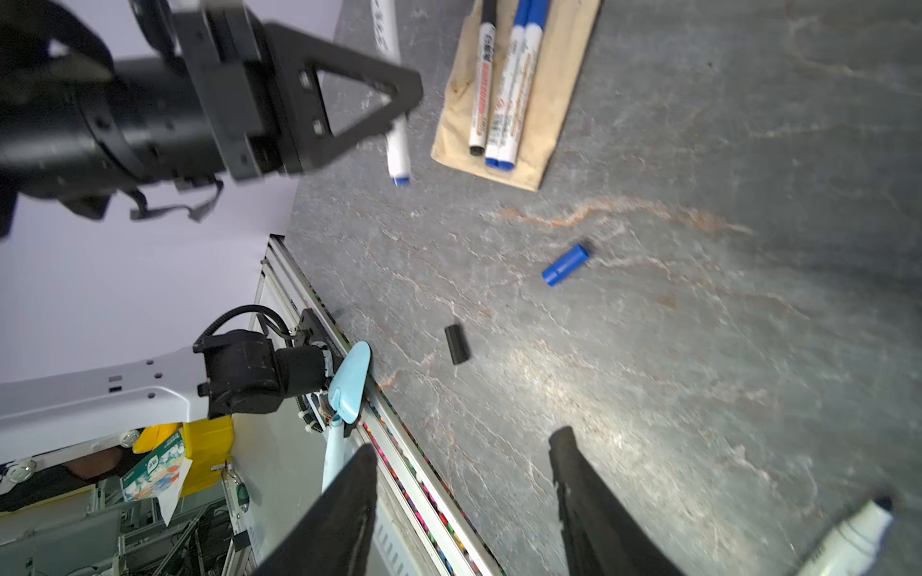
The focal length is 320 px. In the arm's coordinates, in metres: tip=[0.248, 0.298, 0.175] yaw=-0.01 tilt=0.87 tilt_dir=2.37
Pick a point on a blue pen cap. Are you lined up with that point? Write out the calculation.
Blue pen cap: at (571, 260)
Spot straight below the gripper: (619, 373)
Offset right in the picture ≈ -0.026 m
Offset up in the picture ≈ 0.073 m
Picture right, in the arm's axes = (cos(yaw), sin(yaw)) = (cos(-0.01), sin(-0.01)) = (1.000, -0.010)
Picture up, in the arm's axes = (-sin(yaw), cos(yaw)) = (0.010, 1.000)
Move = offset right × picture right + offset up × picture up = -0.026 × (1.000, -0.010) + 0.073 × (0.010, 1.000) = (-0.025, 0.073) m
Goal = tip + move = (0.248, 0.298) + (-0.025, 0.073) = (0.223, 0.371) m
Length of the move = √((-0.025)² + 0.073²) = 0.077 m
Lined up (within 0.02 m)? 0.077 ≥ 0.02, so no
